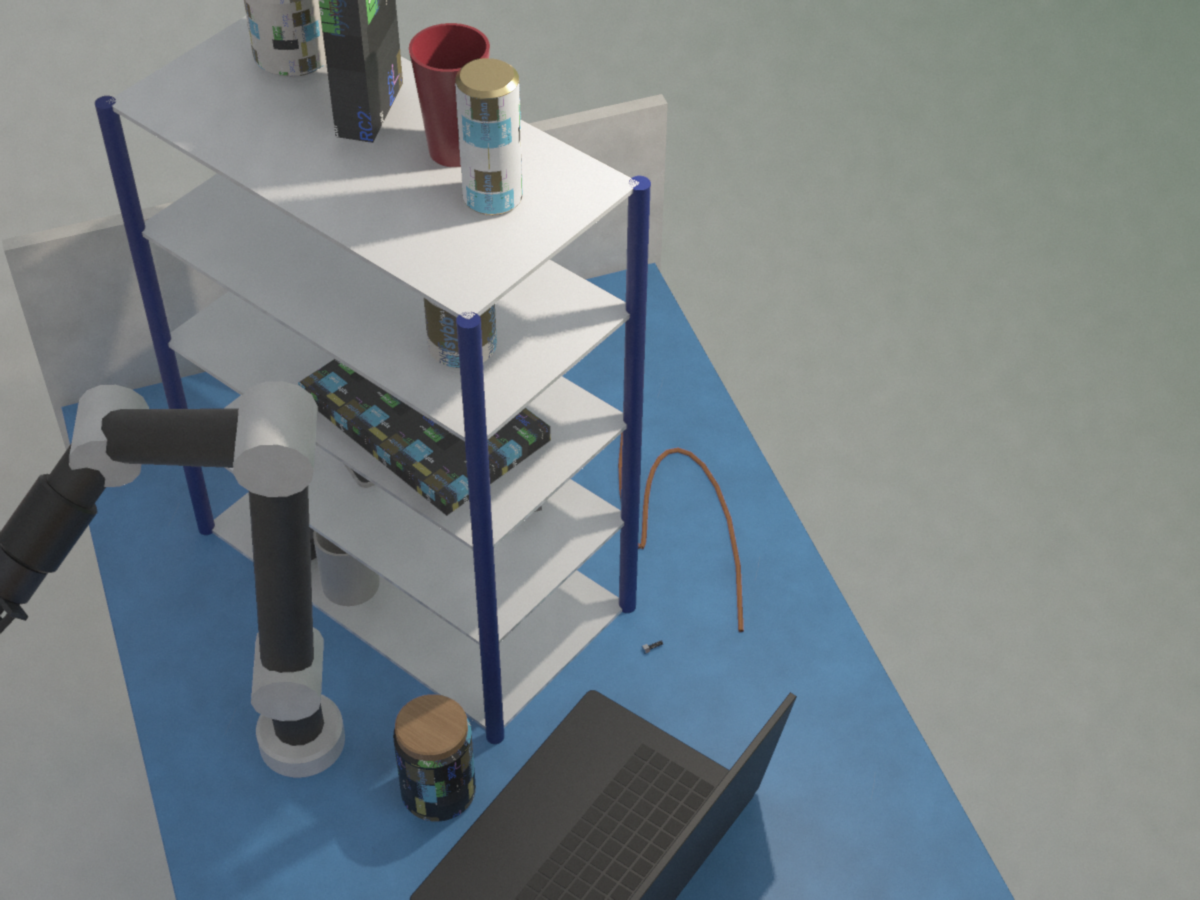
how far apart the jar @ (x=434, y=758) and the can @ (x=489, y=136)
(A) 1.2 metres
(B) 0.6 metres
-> (B) 0.6 metres
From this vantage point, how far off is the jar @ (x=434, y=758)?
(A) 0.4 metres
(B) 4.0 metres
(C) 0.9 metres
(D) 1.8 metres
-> (D) 1.8 metres
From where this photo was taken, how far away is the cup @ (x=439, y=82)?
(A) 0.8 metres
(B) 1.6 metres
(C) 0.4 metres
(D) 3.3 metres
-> (B) 1.6 metres
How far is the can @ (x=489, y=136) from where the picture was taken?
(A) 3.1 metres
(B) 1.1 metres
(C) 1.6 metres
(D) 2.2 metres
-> (C) 1.6 metres
